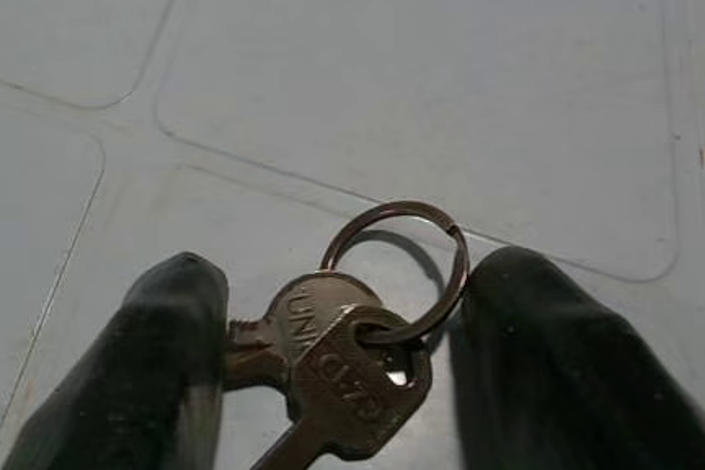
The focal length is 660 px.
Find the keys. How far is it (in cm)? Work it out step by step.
Pixel: (330, 364)
Edges: (256, 320), (372, 457)
Span in the image = √((372 - 256)² + (457 - 320)²) = 180 px
Physical span ≈ 2.8 cm
Distance from the camera = focal length × physical span / span in the image = 660 × 2.8 / 180 = 10.3 cm
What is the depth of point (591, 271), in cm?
11.5
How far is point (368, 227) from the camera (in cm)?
12.1
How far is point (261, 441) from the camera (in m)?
0.10
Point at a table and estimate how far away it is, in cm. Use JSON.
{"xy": [421, 35], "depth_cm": 14.2}
